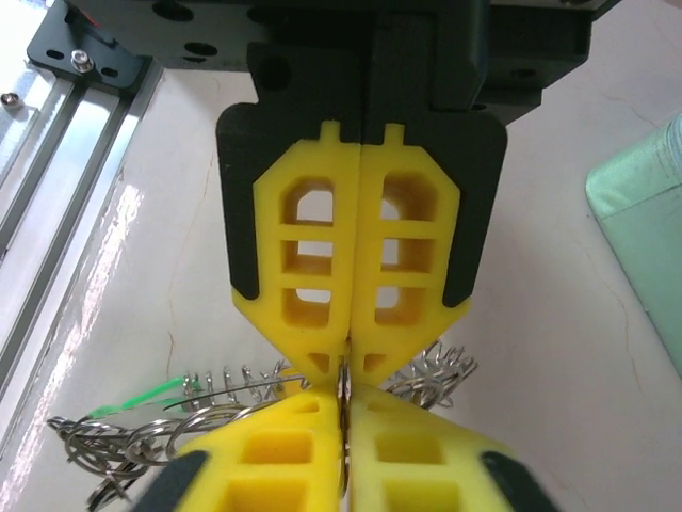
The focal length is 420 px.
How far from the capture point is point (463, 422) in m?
0.286

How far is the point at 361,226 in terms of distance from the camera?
0.266ft

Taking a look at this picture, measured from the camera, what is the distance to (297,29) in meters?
0.074

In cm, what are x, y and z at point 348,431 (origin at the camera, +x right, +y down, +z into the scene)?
(0.2, 2.9, 7.0)

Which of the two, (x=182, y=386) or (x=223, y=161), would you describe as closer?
(x=223, y=161)

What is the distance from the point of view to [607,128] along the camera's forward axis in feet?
1.346

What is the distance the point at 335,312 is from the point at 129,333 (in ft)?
0.674

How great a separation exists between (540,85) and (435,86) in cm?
4.9

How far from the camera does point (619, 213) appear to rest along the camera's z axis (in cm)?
34.6

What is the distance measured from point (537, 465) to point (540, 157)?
0.254 meters

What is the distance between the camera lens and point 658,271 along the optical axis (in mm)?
332

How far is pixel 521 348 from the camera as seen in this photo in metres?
0.314

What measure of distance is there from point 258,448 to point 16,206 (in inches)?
10.41

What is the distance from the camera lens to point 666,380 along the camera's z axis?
1.117 ft

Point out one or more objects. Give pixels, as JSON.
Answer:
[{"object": "small split ring", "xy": [342, 386]}]

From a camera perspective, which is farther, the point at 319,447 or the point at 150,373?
the point at 150,373

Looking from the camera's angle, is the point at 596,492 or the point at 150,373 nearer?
the point at 150,373

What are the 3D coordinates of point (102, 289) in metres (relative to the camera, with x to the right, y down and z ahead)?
(-0.143, 0.020, 0.251)
